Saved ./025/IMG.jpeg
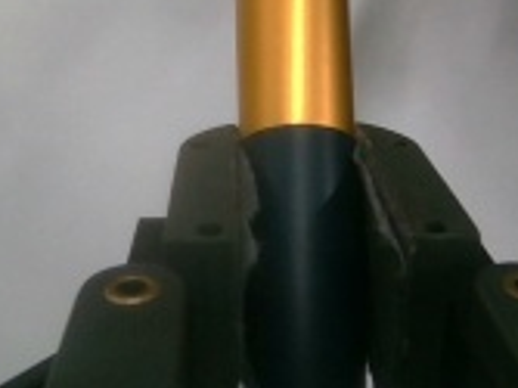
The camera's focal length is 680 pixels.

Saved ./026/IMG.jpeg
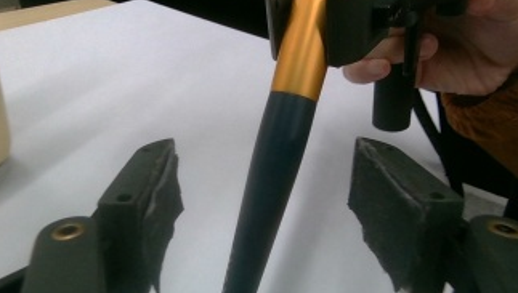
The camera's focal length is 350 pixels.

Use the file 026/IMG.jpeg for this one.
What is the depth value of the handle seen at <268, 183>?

About 11.5 cm from the camera.

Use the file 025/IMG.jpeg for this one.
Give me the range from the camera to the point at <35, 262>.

I'd estimate 17.8 cm.

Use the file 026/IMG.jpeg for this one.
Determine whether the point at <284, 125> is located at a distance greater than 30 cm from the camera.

No.

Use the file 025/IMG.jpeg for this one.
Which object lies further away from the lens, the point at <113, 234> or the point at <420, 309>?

I think the point at <113, 234>.

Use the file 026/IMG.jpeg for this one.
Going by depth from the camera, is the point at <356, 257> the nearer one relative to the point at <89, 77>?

Yes.

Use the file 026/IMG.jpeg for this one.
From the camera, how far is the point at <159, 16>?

The camera is 52.7 cm from the point at <159, 16>.

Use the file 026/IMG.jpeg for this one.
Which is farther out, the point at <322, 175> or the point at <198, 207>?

Looks like the point at <322, 175>.

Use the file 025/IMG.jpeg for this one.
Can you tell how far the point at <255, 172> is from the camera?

Depth: 8.4 cm.

